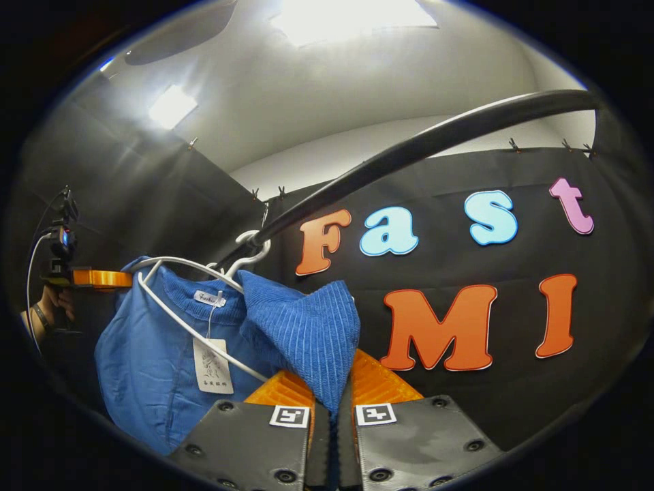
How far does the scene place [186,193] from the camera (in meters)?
0.83

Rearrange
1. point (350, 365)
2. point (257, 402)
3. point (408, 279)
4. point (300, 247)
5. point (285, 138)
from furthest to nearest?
point (285, 138) > point (300, 247) > point (408, 279) > point (350, 365) > point (257, 402)

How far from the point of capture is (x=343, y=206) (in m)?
0.89

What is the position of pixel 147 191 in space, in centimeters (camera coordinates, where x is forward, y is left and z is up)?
(64.7, 74.5, 26.2)

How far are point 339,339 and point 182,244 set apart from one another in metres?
0.93

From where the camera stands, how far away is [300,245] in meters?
0.89

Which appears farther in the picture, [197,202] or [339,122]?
[339,122]

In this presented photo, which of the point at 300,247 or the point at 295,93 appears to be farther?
the point at 295,93

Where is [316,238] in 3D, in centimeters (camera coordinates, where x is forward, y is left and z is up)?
(86.6, 4.2, 3.2)

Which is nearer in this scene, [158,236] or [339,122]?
[158,236]

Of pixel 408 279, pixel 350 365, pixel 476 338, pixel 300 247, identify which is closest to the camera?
pixel 350 365

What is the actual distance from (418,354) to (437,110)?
2245 millimetres

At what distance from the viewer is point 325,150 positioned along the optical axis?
1863 millimetres

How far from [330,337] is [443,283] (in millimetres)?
548

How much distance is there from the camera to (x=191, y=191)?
85.5cm

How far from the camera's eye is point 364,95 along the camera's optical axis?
4.995ft

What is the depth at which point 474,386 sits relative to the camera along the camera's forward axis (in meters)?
0.37

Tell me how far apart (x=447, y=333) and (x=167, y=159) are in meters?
1.32

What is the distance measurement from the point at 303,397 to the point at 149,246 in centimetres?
90.0

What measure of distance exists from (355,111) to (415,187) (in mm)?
1569

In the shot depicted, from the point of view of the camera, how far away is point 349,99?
62.90 inches

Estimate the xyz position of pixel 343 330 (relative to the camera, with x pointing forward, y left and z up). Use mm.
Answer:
(117, -10, -56)

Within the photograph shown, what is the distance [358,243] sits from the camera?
2.493 feet
